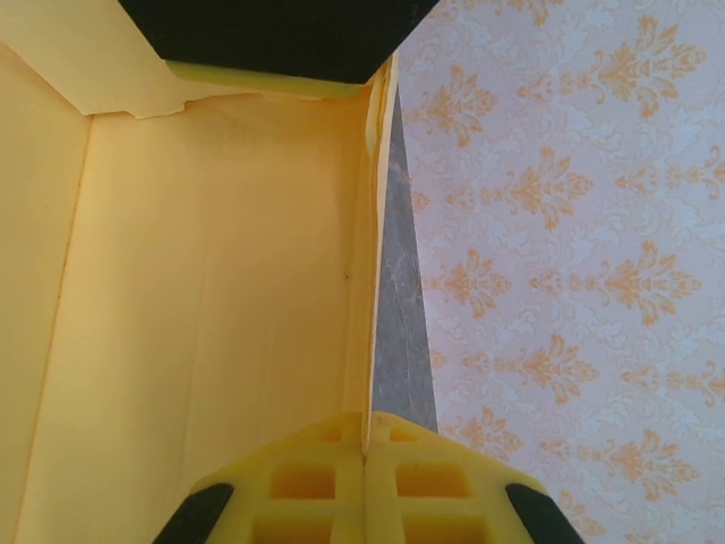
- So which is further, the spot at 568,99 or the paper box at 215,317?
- The spot at 568,99
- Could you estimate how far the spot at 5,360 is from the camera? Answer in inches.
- 5.4 in
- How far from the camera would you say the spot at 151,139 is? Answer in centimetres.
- 16.6 cm
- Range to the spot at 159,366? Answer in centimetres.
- 15.9 cm
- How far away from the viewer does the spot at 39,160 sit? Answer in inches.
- 5.6 in
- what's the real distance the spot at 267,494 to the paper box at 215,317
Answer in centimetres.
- 10.4 cm
